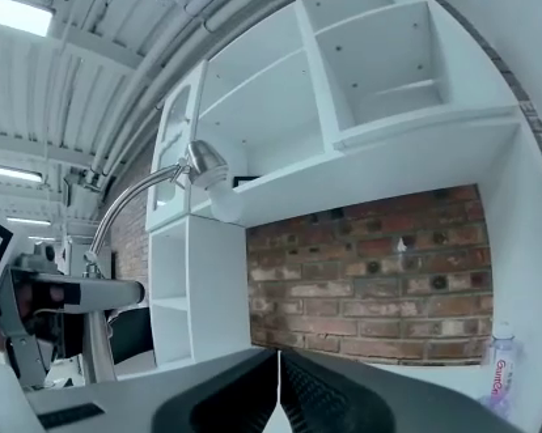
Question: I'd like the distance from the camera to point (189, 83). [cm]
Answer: That's 72 cm.

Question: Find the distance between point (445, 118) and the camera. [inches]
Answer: Roughly 8 in.

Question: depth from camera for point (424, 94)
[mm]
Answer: Close to 431 mm.

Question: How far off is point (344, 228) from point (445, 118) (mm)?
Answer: Approximately 405 mm.

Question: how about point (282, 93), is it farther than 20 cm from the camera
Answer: yes

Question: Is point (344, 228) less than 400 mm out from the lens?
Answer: no

